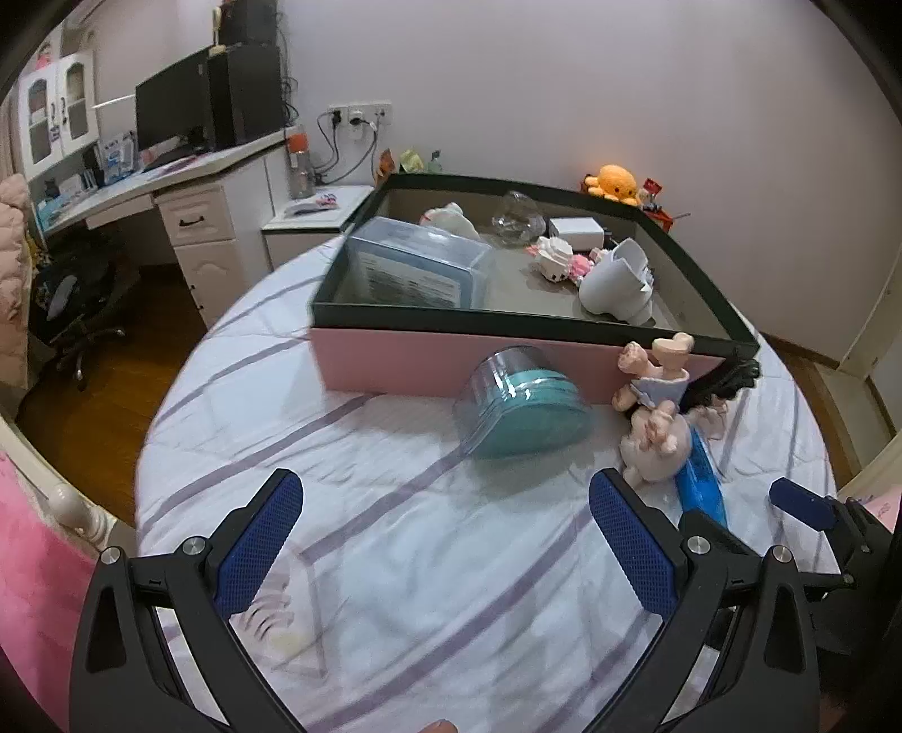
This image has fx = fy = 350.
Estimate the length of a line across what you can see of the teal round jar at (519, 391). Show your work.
Physical size ≈ 5.4 cm
Edges: (510, 346), (532, 454)
Size in pixels = √((532 − 510)² + (454 − 346)²) = 110 px
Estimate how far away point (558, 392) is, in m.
0.148
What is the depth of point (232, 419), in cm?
17.3
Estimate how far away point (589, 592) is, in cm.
12.2
